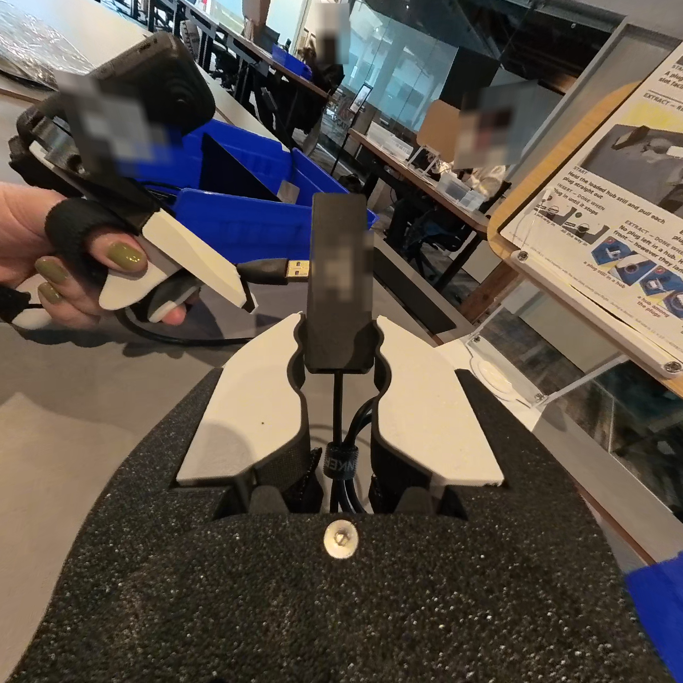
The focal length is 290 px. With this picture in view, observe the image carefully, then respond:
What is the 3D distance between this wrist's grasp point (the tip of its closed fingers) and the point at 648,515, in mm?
554

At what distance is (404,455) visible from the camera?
6.6cm

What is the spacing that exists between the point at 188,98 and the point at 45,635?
250 mm

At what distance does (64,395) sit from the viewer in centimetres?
17.9

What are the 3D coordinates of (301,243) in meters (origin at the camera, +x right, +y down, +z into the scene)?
(-0.050, -0.121, 0.353)

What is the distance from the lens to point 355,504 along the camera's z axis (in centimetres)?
13.3

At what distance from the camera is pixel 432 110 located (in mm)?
1720

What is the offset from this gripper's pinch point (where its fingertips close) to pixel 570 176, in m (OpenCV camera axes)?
(0.285, -0.195, 0.214)

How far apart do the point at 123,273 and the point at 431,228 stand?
247.0 centimetres

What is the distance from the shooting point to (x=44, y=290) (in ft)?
0.52

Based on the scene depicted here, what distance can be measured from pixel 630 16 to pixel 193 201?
4.34m

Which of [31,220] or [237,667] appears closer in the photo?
[237,667]

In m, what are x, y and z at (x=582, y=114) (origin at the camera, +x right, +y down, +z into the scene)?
(2.353, -2.217, 2.801)

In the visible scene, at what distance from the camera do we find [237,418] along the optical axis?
0.246 feet

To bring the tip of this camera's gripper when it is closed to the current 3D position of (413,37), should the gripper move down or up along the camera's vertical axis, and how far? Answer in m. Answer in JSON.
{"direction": "up", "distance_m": 4.035}

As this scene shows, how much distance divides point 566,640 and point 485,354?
0.52 m

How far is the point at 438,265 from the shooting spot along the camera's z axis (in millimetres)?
3424

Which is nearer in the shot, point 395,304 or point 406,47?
point 395,304

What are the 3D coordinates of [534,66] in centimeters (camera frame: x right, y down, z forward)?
(204.0, -290.5, 302.9)

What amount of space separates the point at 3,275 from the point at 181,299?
94 mm

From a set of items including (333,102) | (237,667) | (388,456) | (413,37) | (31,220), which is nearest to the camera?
(237,667)

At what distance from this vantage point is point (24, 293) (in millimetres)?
166

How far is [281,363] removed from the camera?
95 mm

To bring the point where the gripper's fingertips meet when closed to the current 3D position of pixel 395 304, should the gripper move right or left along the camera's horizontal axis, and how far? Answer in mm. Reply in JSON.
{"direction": "right", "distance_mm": 93}

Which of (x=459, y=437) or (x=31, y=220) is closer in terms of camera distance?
(x=459, y=437)

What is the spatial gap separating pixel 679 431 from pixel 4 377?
11.089 ft

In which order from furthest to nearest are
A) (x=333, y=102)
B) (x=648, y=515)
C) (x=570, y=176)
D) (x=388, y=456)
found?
(x=333, y=102) > (x=648, y=515) > (x=570, y=176) > (x=388, y=456)
